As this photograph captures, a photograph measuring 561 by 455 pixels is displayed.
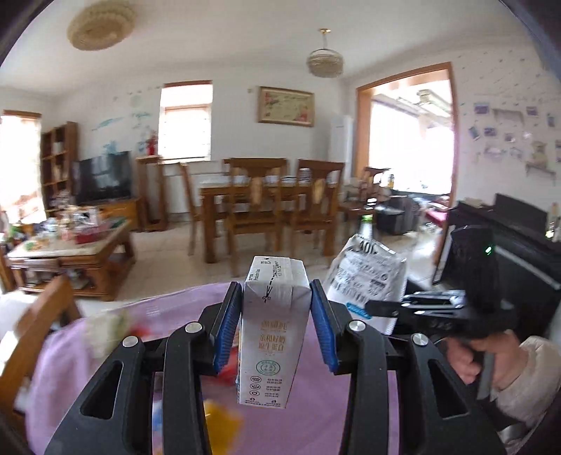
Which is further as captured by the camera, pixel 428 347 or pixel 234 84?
pixel 234 84

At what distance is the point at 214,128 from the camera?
10.385 feet

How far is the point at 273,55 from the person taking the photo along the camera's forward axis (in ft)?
9.084

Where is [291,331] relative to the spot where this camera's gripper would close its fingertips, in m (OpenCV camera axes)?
(0.009, 0.017, -0.023)

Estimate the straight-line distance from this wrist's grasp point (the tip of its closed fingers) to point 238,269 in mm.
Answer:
1959

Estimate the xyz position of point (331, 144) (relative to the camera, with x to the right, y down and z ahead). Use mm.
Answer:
(967, -1564, 3437)

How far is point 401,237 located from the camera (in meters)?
3.079

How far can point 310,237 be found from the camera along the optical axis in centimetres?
286.8

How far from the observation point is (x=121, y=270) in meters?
1.671

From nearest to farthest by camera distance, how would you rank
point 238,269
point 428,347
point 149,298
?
point 428,347 < point 149,298 < point 238,269

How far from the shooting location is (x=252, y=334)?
0.354 ft

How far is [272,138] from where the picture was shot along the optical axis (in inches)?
136.09

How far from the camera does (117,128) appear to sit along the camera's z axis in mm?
2640

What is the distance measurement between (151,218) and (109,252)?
5.733 feet

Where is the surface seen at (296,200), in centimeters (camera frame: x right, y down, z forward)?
(17.8, -28.8, 179.7)

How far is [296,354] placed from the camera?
0.109 metres

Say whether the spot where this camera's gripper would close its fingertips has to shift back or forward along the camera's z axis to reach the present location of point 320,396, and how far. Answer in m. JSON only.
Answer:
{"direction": "forward", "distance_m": 0.086}

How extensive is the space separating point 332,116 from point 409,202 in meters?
2.080

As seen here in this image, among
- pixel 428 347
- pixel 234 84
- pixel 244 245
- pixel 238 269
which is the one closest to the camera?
pixel 428 347

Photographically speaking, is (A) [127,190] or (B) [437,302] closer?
(B) [437,302]

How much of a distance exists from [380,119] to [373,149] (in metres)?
0.700

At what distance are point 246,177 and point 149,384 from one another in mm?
1763

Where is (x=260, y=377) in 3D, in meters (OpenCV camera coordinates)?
(-0.009, 0.087, 0.111)

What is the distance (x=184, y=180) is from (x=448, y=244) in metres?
2.712

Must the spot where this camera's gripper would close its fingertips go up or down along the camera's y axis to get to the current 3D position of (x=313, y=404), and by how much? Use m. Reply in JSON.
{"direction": "down", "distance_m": 0.178}

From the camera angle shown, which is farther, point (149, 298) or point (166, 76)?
point (166, 76)

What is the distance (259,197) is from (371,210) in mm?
1729
